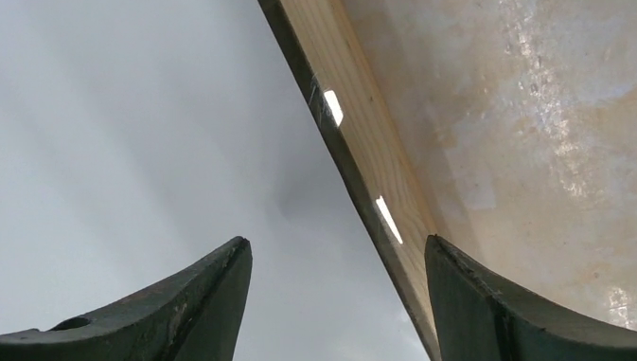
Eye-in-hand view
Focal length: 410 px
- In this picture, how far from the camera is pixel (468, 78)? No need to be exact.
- About 14 centimeters
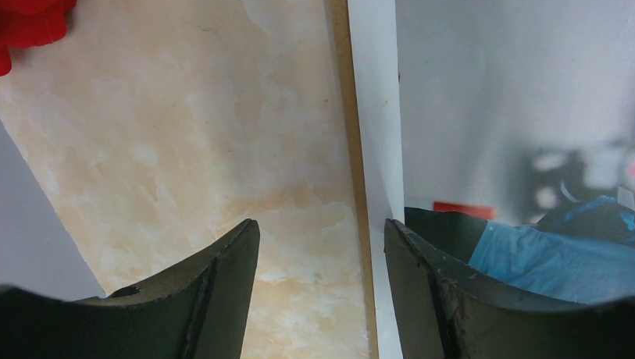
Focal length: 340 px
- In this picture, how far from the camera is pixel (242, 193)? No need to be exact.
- About 17 centimeters
